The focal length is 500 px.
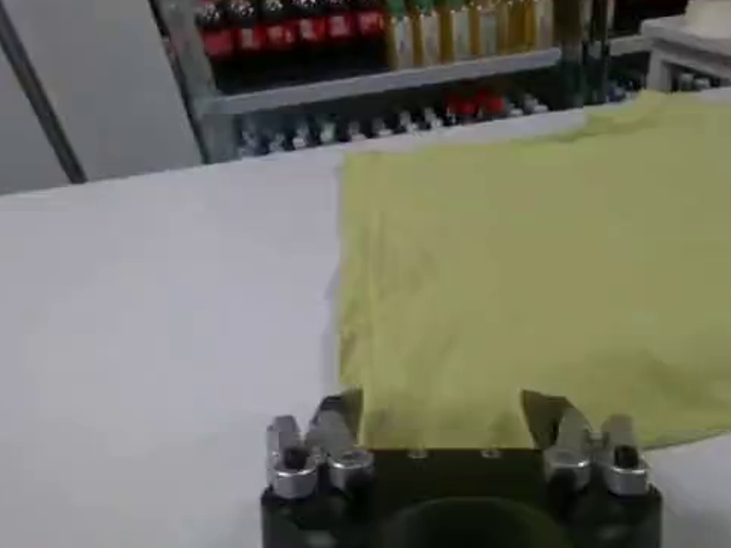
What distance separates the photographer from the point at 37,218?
0.562m

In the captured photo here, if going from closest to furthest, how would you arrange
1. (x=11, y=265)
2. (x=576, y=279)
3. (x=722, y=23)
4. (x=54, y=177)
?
(x=576, y=279) → (x=11, y=265) → (x=722, y=23) → (x=54, y=177)

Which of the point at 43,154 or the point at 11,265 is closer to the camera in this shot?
the point at 11,265

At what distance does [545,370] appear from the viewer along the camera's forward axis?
0.253 metres

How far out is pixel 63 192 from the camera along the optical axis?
623 mm

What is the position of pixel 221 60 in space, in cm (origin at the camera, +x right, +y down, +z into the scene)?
(-33.8, -50.9, 123.7)

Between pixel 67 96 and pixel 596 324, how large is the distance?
1.978m

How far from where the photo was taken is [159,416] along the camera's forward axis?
278 mm

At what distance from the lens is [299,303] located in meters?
0.347

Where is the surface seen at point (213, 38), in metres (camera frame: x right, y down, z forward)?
(-0.347, -0.545, 1.206)

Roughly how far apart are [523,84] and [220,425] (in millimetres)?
1440

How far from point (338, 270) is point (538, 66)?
112.2cm

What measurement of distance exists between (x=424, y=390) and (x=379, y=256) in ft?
0.467

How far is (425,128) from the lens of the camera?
52.17 inches

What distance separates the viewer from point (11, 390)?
1.049ft

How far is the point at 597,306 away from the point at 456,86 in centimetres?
127.1

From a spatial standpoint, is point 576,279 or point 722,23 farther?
point 722,23

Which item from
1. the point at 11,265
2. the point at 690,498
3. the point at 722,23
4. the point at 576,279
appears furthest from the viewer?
the point at 722,23

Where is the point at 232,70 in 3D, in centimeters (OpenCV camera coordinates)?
(-31.8, -49.2, 125.6)

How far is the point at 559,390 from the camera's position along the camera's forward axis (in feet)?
0.792

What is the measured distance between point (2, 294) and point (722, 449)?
0.500 m

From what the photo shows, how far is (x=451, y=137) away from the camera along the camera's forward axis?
59.1cm

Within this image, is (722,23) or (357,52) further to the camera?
(357,52)
